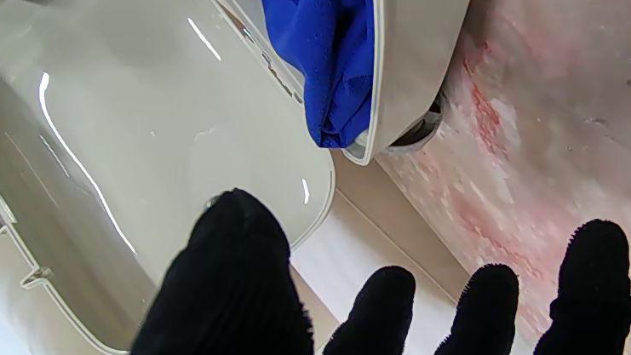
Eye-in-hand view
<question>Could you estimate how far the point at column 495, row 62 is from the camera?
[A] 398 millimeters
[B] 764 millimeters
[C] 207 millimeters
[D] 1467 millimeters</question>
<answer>C</answer>
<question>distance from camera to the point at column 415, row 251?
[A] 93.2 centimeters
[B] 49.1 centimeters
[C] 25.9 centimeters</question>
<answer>B</answer>
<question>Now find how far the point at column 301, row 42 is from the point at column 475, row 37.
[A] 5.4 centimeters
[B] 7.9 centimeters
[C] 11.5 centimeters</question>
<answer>B</answer>
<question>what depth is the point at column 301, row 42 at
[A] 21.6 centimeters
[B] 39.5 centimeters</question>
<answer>A</answer>
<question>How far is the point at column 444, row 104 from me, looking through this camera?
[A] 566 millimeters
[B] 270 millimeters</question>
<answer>B</answer>
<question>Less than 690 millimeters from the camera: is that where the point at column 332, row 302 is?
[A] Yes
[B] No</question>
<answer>A</answer>
